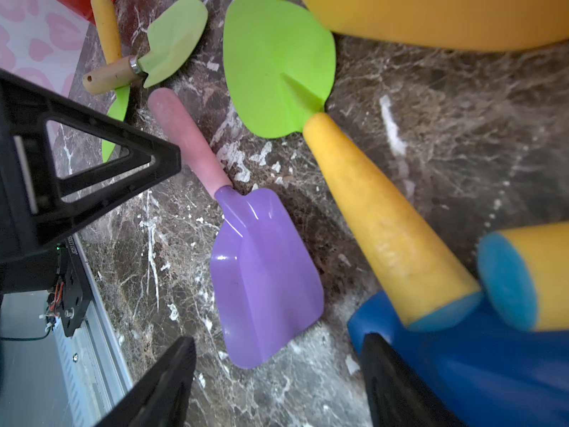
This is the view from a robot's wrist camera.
farthest of the spot at pixel 276,398 and the spot at pixel 25,110	the spot at pixel 276,398
which nearer the spot at pixel 196,287 or the spot at pixel 401,188	the spot at pixel 401,188
range the spot at pixel 408,173 to the spot at pixel 276,398	0.135 m
camera range to the spot at pixel 487,40	0.091 m
the spot at pixel 408,173 depth value	0.115 m
camera range to the spot at pixel 337,77	0.141 m
the spot at pixel 25,110 to the spot at pixel 196,287 dist	0.136 m
